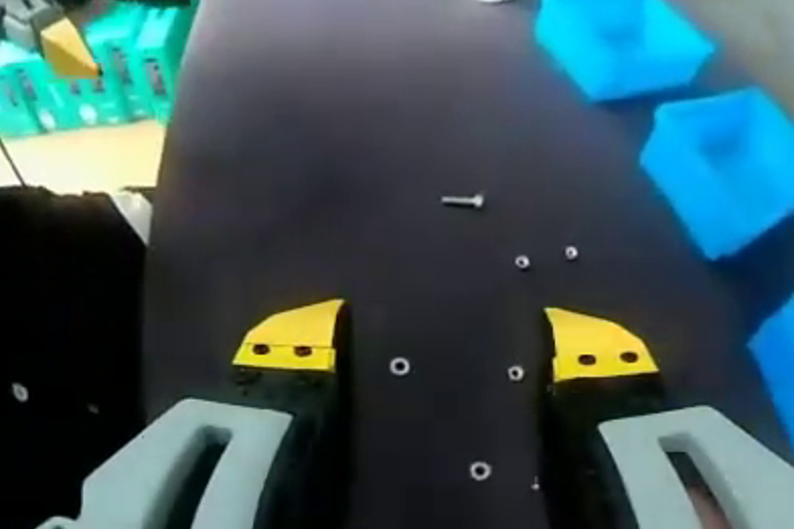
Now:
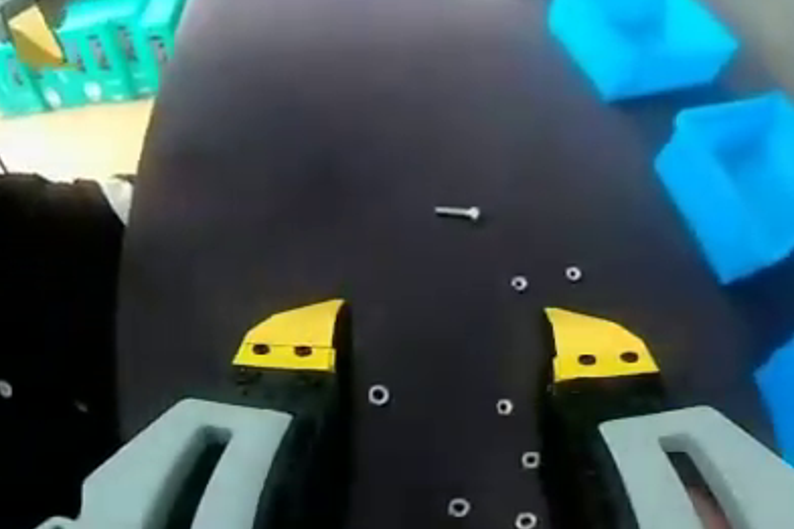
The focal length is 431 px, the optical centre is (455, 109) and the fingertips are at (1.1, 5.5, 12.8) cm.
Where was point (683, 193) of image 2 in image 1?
[668, 182]
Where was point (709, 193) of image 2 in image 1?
[692, 180]
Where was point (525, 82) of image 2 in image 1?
[516, 87]
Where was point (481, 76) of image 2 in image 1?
[475, 83]
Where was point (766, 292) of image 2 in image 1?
[752, 267]
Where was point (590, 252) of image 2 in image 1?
[584, 244]
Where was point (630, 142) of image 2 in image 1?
[616, 140]
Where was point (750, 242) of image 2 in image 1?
[733, 222]
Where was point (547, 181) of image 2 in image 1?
[541, 175]
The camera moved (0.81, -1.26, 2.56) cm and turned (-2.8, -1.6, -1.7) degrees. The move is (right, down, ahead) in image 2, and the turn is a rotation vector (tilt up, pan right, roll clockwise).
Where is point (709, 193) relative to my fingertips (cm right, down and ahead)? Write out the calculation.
In image 1: (692, 180)
Lens distortion: too large to triangulate
Depth ≈ 24.2 cm
Right of the camera ≈ 16.6 cm
Down from the camera ≈ 5.5 cm
From the fingertips = (right, down, depth) − fingertips = (16.6, 5.5, 24.2) − (1.1, 5.5, 12.8) = (15.5, 0.0, 11.4) cm
Would the fingertips close on that exact spot? no
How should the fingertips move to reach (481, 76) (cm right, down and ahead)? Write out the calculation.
In image 1: (475, 83)
Lens distortion: small
Without the rotation = (475, 83) rotated by (2.8, 1.6, 1.7) degrees = (488, 63)
Shift in y = 63 − 76 = -13 px
Pixels from centre = 63 − 109 = -46 px
Depth = (focal length × move down − pixels from centre × move ahead) / shift = (431 × (-1.26) − (-46) × 2.56) / (-13) = (-543.06 − (-117.76)) / (-13) = -425.3 / (-13) = 32.7 cm
Right of the camera = (x − centre x) × depth / focal length = (481 − 455) × 32.7 / 431 = 2.0 cm
Down from the camera = (y − centre y) × depth / focal length = (76 − 109) × 32.7 / 431 = -2.5 cm
From the fingertips = (right, down, depth) − fingertips = (2.0, -2.5, 32.7) − (1.1, 5.5, 12.8) = (0.9, -8.0, 19.9) cm
Would the fingertips close on that exact spot? no
